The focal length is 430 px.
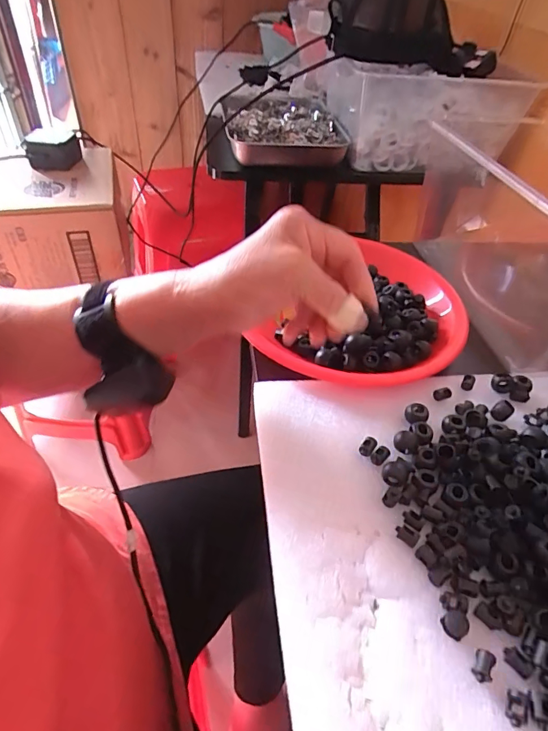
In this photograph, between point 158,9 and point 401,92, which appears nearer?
point 401,92

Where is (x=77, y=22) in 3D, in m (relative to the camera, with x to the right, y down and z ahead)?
(-0.560, -0.975, 1.238)

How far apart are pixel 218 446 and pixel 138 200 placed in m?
0.68

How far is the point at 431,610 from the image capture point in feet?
0.82

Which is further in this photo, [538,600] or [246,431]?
[246,431]

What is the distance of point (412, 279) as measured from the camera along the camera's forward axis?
485 mm

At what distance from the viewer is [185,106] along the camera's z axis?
1.35 meters

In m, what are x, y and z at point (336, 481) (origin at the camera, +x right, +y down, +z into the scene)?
(0.044, 0.082, 0.307)

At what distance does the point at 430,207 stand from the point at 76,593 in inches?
35.46

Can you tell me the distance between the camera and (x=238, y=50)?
113.5 centimetres

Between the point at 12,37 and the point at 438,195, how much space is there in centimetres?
134.0

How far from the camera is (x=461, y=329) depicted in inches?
15.97

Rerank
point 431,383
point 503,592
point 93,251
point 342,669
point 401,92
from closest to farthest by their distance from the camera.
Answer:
point 342,669, point 503,592, point 431,383, point 401,92, point 93,251

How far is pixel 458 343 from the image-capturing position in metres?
0.39

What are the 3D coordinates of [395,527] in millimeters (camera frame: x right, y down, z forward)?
(78, 105, 280)

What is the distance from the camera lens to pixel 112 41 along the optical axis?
4.092ft

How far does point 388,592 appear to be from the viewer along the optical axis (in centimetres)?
25.8

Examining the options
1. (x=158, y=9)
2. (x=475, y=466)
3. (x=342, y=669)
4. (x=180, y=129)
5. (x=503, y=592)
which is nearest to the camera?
(x=342, y=669)

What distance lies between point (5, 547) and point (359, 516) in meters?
0.20

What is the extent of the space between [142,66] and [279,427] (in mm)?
1388

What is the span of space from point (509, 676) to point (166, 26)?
150.5cm

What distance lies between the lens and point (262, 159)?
674mm

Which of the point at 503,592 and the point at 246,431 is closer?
the point at 503,592
